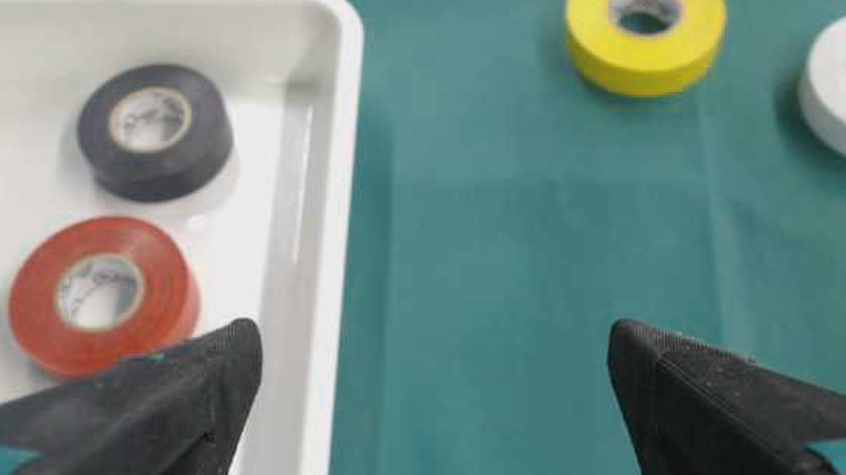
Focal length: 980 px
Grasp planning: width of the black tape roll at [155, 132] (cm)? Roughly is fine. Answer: around 7 centimeters
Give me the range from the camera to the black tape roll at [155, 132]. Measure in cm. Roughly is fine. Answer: around 47 centimeters
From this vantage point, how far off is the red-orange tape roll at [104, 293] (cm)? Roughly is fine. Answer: around 42 centimeters
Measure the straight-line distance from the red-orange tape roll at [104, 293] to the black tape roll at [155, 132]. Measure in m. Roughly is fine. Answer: around 0.09 meters
